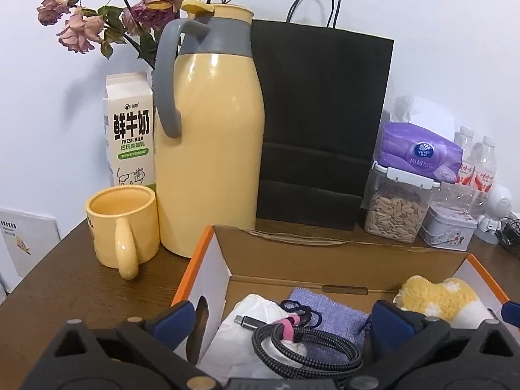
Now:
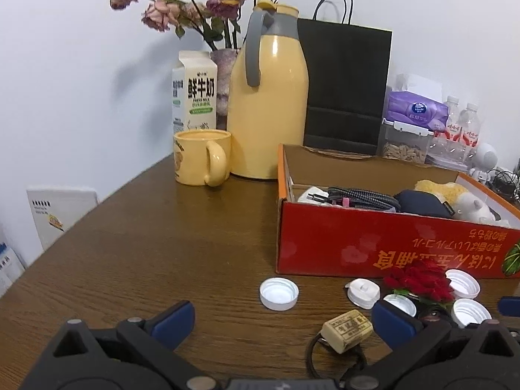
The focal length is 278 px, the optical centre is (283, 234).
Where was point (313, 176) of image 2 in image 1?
[260, 264]
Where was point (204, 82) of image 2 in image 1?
[135, 116]
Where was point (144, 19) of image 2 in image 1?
[60, 41]
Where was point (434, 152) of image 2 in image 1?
[437, 198]
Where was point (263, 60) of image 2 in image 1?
[188, 95]
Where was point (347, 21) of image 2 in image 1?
[332, 24]
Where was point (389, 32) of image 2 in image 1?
[390, 41]
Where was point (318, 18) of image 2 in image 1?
[295, 19]
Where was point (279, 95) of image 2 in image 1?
[212, 147]
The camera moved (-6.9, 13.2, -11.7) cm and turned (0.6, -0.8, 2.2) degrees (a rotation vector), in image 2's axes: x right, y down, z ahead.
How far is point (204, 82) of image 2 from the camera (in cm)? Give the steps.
Same point in image 1: (135, 116)
Lens distortion: too large to triangulate
Depth ≈ 46.6 cm
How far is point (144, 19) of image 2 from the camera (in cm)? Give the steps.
Same point in image 1: (60, 41)
Lens distortion: too large to triangulate
Depth ≈ 34.2 cm
